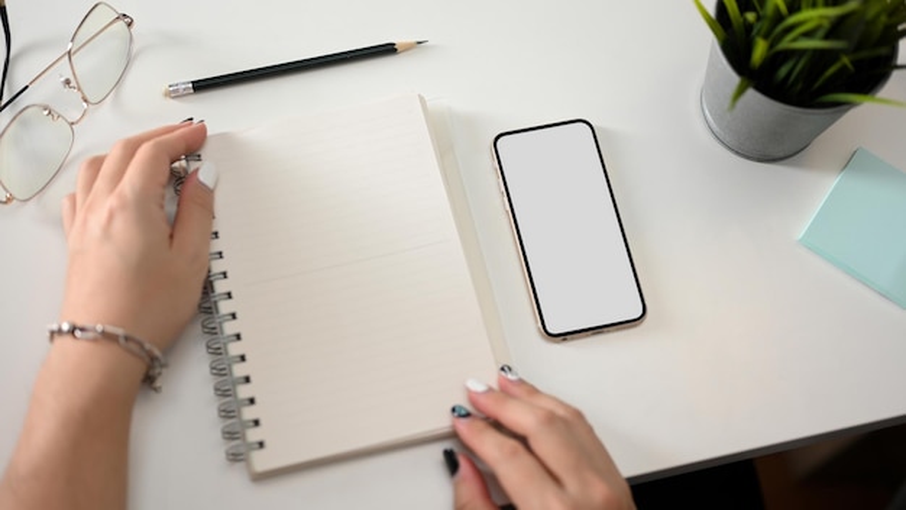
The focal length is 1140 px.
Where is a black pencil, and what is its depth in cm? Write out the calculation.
Pixel: (285, 67)
Edge pixels: (164, 93), (424, 41)
Size in the image = √((424 - 164)² + (93 - 41)²) = 265 px
Real size ≈ 17.0 cm
Distance from the camera = focal length · real size / size in the image = 1140 · 17.0 / 265 = 73.1 cm
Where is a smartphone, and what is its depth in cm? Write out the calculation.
Pixel: (566, 229)
Edge pixels: (537, 128), (598, 331)
Size in the image = √((598 - 537)² + (331 - 128)²) = 212 px
Real size ≈ 13.0 cm
Distance from the camera = focal length · real size / size in the image = 1140 · 13.0 / 212 = 69.9 cm
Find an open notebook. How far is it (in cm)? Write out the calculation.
Pixel: (343, 286)
Edge pixels: (337, 457), (346, 109)
Size in the image = √((346 - 337)² + (457 - 109)²) = 348 px
Real size ≈ 20.7 cm
Distance from the camera = focal length · real size / size in the image = 1140 · 20.7 / 348 = 67.8 cm
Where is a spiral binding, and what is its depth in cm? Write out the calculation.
Pixel: (225, 364)
Edge pixels: (213, 233), (242, 460)
Size in the image = √((242 - 213)² + (460 - 233)²) = 229 px
Real size ≈ 13.3 cm
Distance from the camera = focal length · real size / size in the image = 1140 · 13.3 / 229 = 66.2 cm
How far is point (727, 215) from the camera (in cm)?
71.0
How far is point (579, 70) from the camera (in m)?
0.742
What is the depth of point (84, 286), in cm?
66.2
